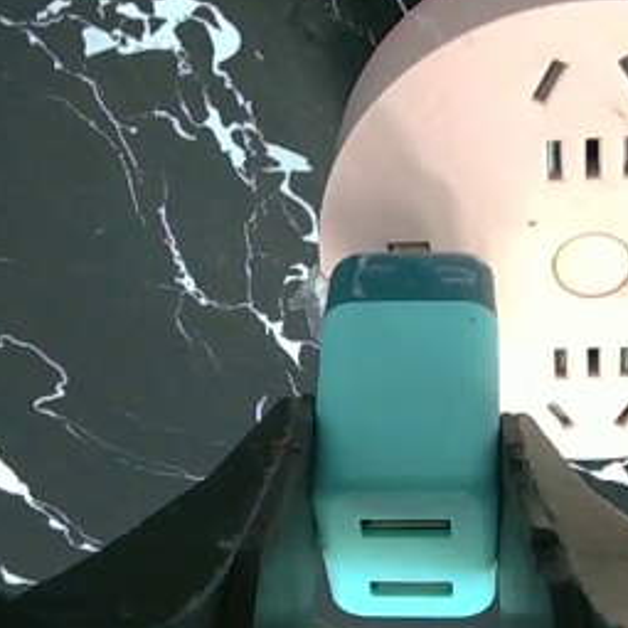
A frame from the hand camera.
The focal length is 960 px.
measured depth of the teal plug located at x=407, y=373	132 millimeters.
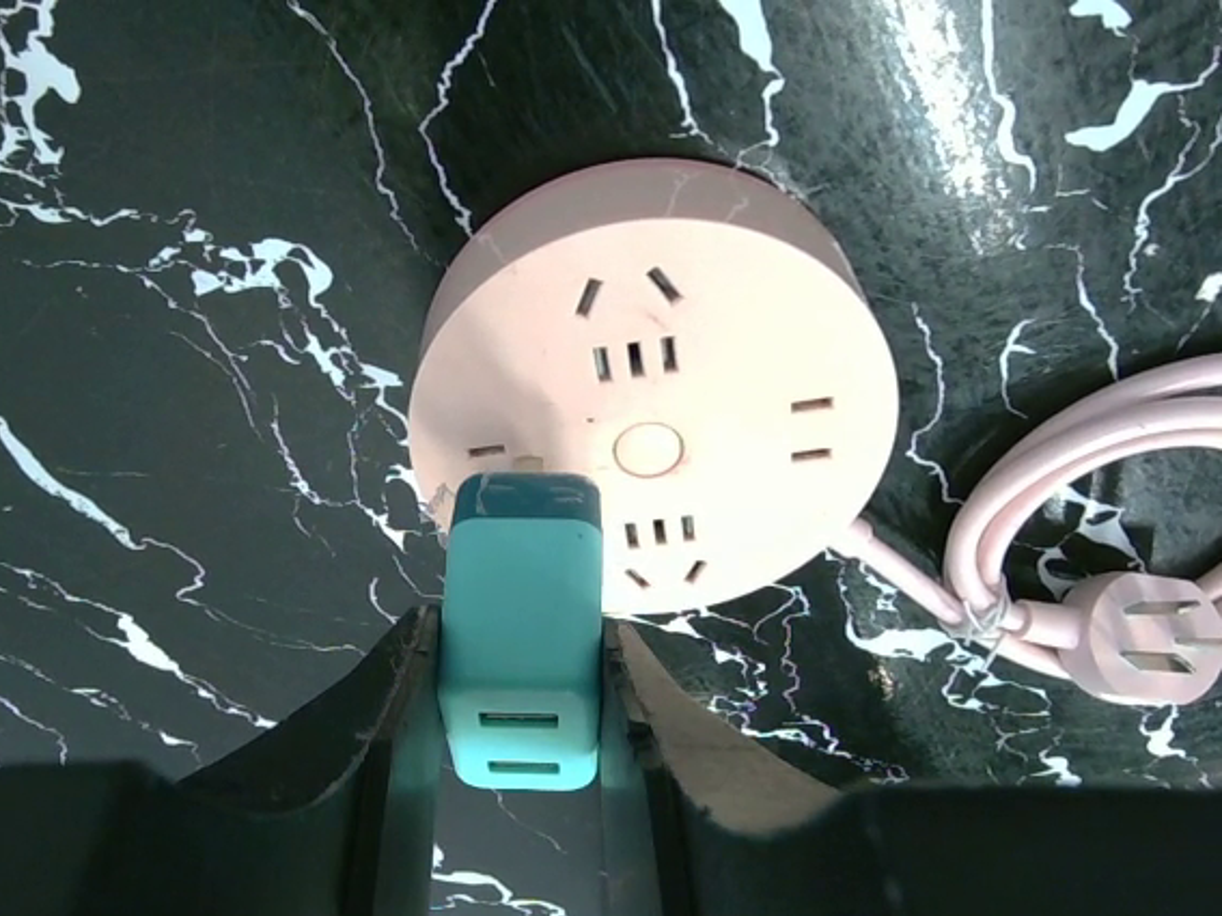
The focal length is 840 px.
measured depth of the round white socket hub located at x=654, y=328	155 millimeters.
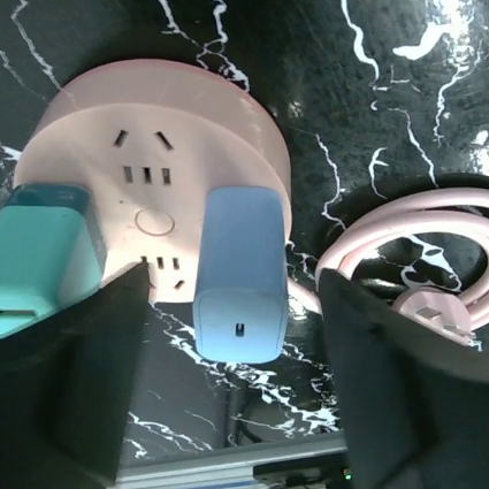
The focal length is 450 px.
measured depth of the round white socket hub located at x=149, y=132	136 millimeters.
